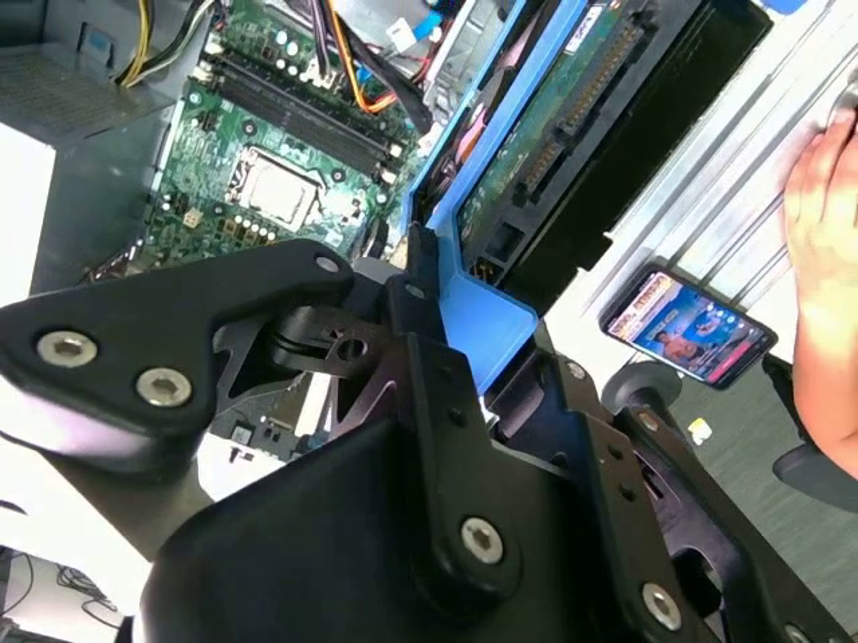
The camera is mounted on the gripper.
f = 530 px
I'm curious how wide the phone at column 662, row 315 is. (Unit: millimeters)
Something like 78 mm.
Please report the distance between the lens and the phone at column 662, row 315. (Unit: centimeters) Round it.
Depth: 49 cm.
